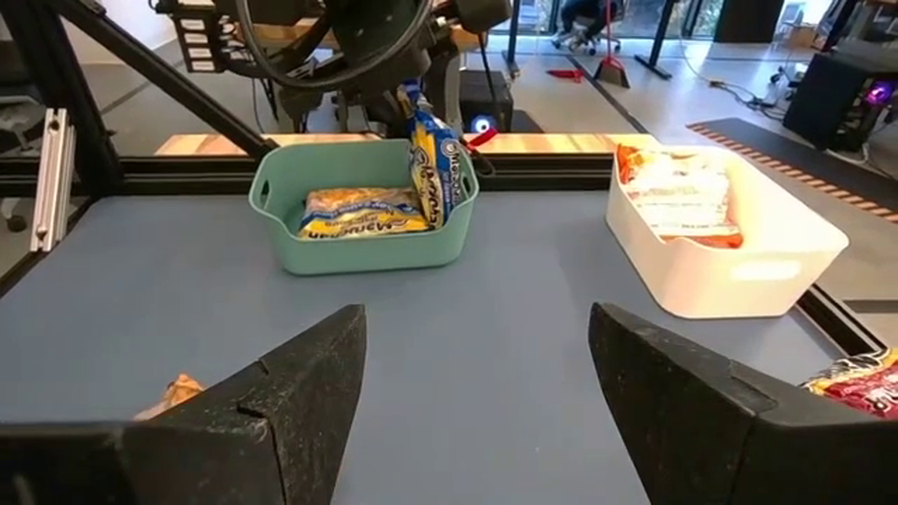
If the image were cropped to keep only x < width / 2, would the part of the green bin at (300, 169) be cut out? Answer: No
Would the horizontal pixel coordinate of the centre be larger than that of the green bin at (300, 169)? Answer: Yes
